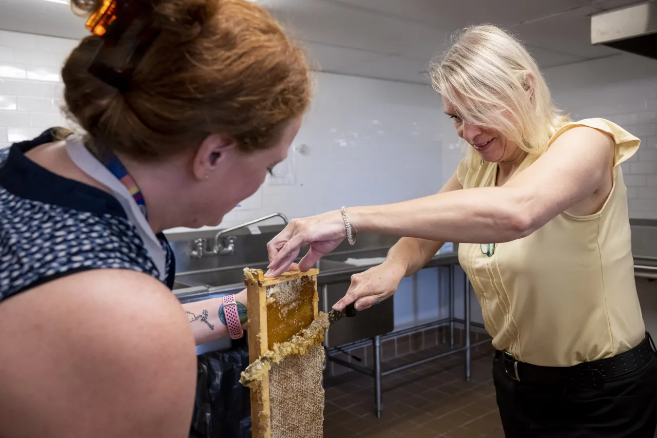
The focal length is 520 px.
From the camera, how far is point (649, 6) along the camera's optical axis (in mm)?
1995

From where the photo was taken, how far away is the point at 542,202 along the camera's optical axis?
41.9 inches

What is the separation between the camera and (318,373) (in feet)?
4.08

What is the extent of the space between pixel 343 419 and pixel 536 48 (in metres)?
2.72

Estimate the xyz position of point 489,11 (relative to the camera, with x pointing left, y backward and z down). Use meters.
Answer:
(-0.82, -2.64, -1.06)

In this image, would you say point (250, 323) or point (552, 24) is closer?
point (250, 323)

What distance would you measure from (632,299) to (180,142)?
1.23 m

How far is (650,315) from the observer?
3320 millimetres

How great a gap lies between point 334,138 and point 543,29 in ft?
5.19

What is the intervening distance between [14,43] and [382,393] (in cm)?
302

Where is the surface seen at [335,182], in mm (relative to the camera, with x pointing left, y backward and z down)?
(-53, -3947, -281)

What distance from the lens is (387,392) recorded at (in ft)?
11.7

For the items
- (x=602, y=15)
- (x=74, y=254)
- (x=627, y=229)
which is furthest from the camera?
(x=602, y=15)

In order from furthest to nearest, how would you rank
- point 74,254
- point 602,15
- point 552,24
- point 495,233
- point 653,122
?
point 653,122 > point 552,24 > point 602,15 > point 495,233 > point 74,254

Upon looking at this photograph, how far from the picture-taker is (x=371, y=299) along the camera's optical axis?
136 centimetres

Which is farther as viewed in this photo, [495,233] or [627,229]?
[627,229]

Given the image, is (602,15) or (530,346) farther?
(602,15)

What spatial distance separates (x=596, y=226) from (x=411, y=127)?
329cm

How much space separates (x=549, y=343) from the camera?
4.33 feet

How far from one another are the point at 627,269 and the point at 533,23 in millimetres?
1960

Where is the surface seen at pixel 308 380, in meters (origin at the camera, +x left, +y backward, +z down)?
(0.05, -1.22, 0.38)

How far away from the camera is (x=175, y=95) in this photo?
2.08 feet

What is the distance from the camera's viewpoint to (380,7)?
247 centimetres
